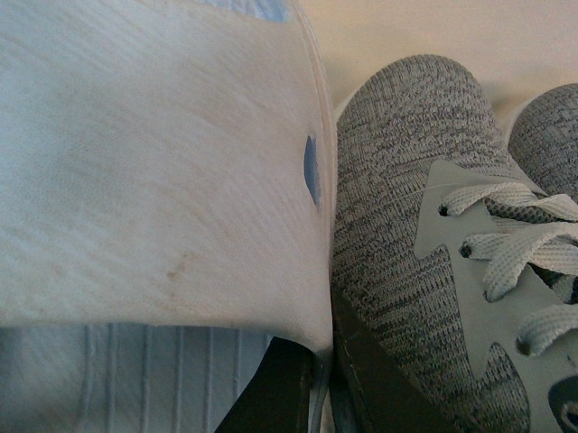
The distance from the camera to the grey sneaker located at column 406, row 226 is 11 centimetres.
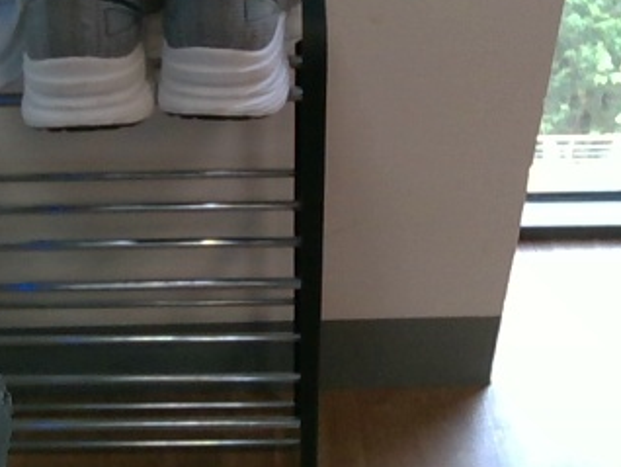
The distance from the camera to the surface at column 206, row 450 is 90 centimetres.
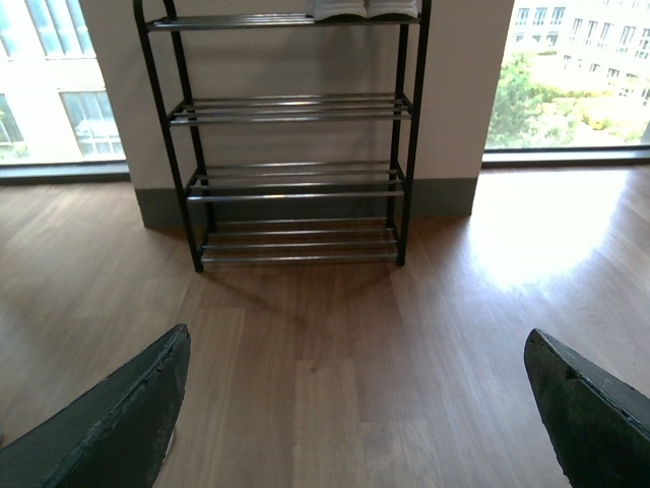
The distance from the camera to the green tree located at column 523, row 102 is 142 centimetres.
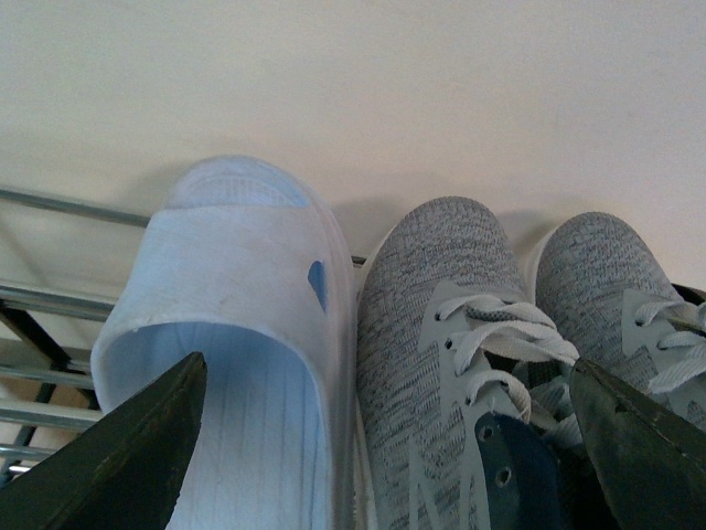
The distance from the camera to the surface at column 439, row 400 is 15 centimetres.
